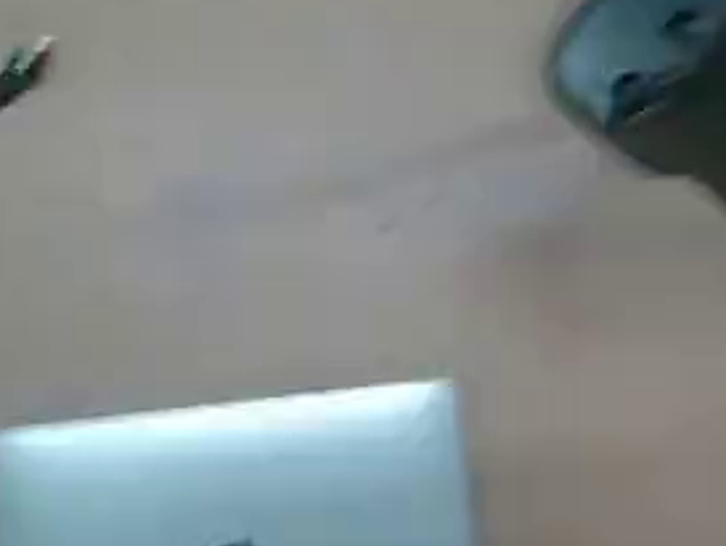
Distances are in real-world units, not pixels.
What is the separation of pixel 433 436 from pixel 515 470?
6.1 centimetres

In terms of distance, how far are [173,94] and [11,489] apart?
0.896 feet

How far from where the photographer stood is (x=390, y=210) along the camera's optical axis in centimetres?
66.7

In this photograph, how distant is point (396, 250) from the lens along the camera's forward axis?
2.188ft

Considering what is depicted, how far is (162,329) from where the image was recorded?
662 millimetres

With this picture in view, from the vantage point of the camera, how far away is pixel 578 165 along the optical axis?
0.671 meters

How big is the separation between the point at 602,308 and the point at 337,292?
0.174m

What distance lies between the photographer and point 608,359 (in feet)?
2.198

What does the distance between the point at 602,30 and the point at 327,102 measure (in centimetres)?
18.1

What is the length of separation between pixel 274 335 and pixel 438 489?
145 millimetres

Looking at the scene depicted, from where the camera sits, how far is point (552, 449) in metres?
0.668

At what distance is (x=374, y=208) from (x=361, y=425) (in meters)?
0.140

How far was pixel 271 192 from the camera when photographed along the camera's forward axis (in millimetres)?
665

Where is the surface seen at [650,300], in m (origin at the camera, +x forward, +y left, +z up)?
(0.671, -0.189, -0.019)

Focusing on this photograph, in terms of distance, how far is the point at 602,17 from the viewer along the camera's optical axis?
656 millimetres

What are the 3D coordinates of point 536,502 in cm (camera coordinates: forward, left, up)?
(66.7, -11.4, -15.1)

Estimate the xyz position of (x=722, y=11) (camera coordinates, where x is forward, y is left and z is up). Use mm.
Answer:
(655, -229, 166)

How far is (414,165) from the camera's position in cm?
66.8
